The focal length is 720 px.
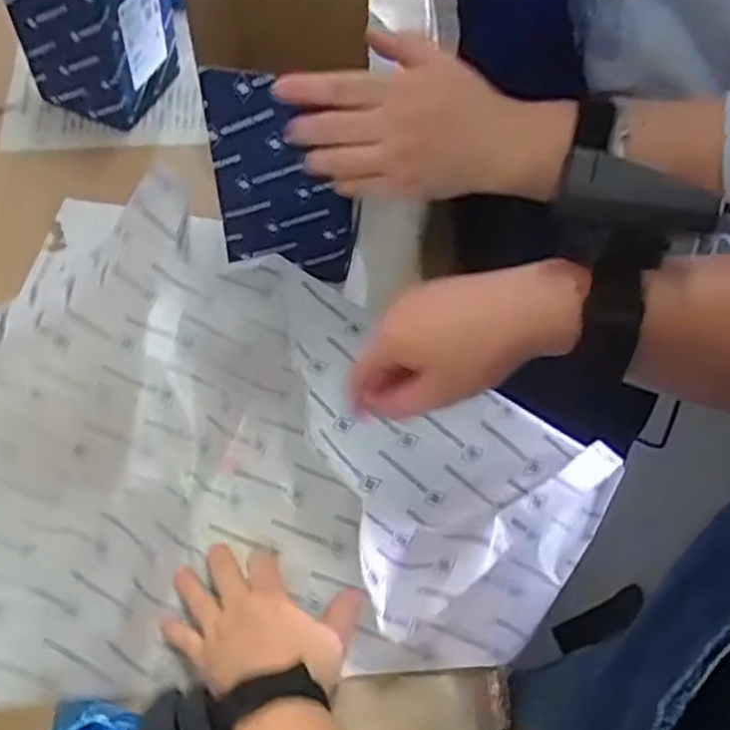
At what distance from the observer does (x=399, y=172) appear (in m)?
0.484

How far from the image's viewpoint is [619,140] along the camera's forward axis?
18.37 inches

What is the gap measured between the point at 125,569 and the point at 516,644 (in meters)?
0.265

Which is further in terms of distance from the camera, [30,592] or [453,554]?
[453,554]

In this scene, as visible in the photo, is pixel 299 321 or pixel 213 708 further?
pixel 299 321

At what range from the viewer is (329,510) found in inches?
20.33

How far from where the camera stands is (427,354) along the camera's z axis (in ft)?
1.290

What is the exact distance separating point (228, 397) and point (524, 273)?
0.833 feet

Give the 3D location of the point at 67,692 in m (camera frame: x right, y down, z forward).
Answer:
(-0.171, 0.187, 0.377)

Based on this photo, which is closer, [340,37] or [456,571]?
[456,571]

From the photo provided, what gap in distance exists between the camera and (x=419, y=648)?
0.455 m

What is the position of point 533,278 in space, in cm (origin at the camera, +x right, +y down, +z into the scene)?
(8.1, -3.9, 37.7)

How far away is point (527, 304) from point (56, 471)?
0.317 m

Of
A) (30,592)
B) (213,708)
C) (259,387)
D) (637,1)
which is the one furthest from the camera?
(259,387)

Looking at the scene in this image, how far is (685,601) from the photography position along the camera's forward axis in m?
0.253

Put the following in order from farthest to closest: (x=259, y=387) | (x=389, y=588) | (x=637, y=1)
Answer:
(x=259, y=387) → (x=637, y=1) → (x=389, y=588)

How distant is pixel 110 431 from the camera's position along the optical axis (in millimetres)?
503

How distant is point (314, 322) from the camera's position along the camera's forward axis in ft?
1.814

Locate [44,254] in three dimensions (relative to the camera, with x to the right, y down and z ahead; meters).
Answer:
(-0.290, -0.096, 0.660)

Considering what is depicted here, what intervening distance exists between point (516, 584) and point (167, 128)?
0.556 meters

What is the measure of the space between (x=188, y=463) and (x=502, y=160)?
28.5 centimetres

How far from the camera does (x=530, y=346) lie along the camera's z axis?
1.250 feet

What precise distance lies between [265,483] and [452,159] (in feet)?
0.813
